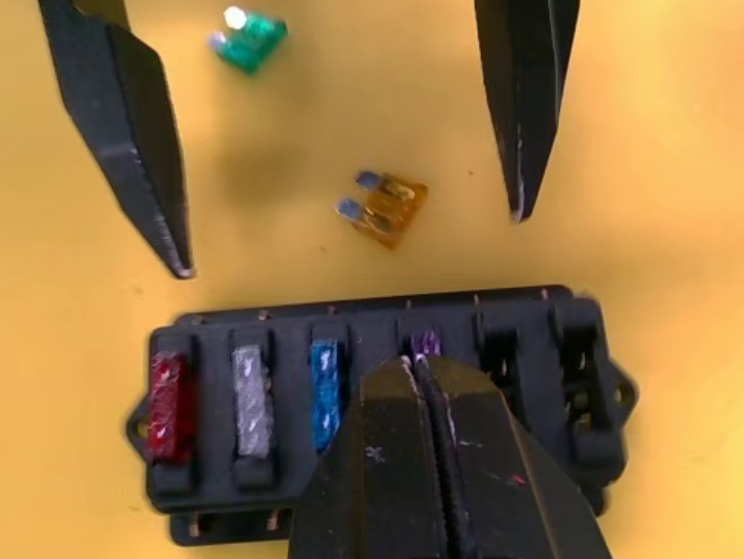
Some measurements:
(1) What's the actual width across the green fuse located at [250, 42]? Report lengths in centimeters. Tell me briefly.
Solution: The true width of the green fuse located at [250, 42] is 1.5 cm.
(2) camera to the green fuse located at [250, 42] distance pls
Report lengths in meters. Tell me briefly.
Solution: The camera sees the green fuse located at [250, 42] at a depth of 0.161 m.
